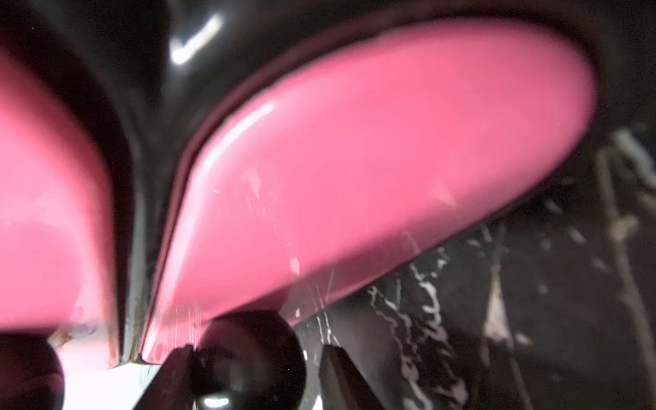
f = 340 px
Compute the depth of pixel (273, 302) in camera coordinates. Give it in mm.
94

Compute the depth of pixel (423, 326) in camera coordinates. Give it in mm.
85

Compute the depth of pixel (400, 383) in camera coordinates. Give it in mm.
91

Compute the depth of pixel (416, 268) in camera coordinates. Give it in mm.
88

Compute the depth of pixel (471, 282) in camera coordinates. Give it in mm.
76

Compute the depth of pixel (462, 319) in camera coordinates. Give it in mm.
77

Estimate the distance from the camera to pixel (11, 295). Give it in mm.
58

